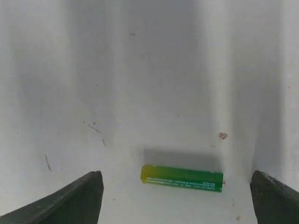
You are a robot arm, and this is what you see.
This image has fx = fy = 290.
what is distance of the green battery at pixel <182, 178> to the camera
6.1 in.
